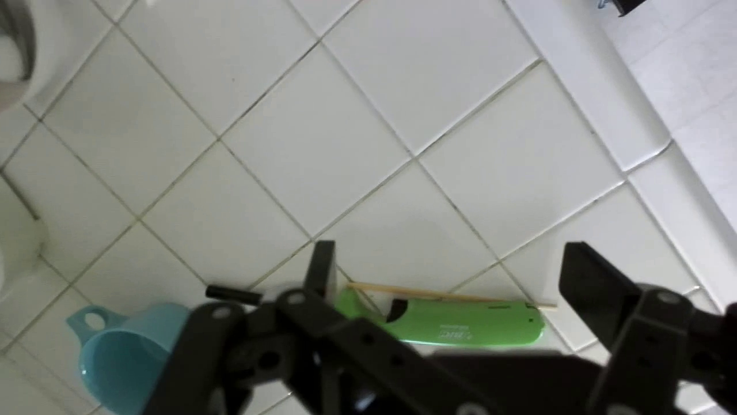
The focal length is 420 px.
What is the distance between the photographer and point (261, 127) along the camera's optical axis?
0.33m

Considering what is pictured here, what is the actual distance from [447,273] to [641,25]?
1122 millimetres

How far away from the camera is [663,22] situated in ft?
3.59

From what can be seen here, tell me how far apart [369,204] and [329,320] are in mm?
239

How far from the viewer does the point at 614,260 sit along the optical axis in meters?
0.33

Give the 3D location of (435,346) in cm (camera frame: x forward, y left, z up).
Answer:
(37.7, -5.9, -12.4)

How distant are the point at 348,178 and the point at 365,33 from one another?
0.11m

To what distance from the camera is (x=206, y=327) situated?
101 mm

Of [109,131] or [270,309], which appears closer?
[270,309]

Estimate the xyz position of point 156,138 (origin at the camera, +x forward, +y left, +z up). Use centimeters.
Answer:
(34.4, 17.3, 5.7)

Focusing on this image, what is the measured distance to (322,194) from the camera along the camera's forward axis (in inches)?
13.48

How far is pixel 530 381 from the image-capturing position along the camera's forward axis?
0.286 ft

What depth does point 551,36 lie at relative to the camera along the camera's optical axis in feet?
0.93

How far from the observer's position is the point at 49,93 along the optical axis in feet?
1.12

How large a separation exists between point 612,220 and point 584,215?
0.071 feet

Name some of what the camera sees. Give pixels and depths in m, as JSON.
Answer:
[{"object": "bowl", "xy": [44, 60], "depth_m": 0.323}, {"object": "lighter", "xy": [486, 323], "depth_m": 0.343}]

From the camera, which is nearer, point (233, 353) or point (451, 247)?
point (233, 353)

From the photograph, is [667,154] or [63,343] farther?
[63,343]
